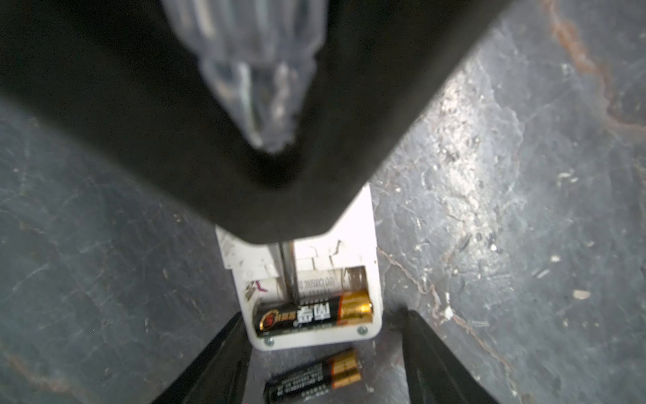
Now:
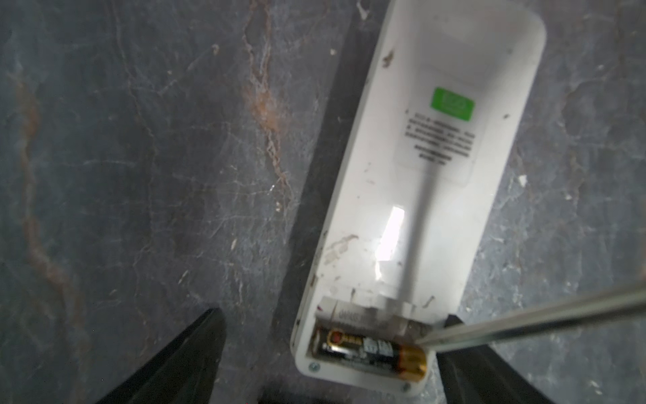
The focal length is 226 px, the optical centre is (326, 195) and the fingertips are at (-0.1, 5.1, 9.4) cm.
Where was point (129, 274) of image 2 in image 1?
[107, 350]
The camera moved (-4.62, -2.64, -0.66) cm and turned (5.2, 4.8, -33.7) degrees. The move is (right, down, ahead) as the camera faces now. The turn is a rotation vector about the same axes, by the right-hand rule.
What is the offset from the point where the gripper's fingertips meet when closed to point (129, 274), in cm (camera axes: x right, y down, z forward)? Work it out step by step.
In image 1: (107, 350)
Lens distortion: small
Without the rotation = (107, 350) rotated by (-5.2, -4.8, 33.7) degrees = (-9, 218)
Disparity in x = -9 - 129 = -138 px
Pixels from centre = -9 - 326 = -335 px
Depth = (focal length * move right - pixels from centre * move ahead) / disparity = (226 * (-4.62) - (-335) * (-0.66)) / (-138) = (-1044.12 - 221.1) / (-138) = -1265.22 / (-138) = 9.2 cm
Right of the camera ≈ -8.1 cm
Down from the camera ≈ 3.0 cm
From the fingertips = (right, down, depth) - fingertips = (-8.1, 3.0, 9.2) - (-0.1, 5.1, 9.4) = (-8.0, -2.1, -0.2) cm
Is that point where the fingertips would close? no
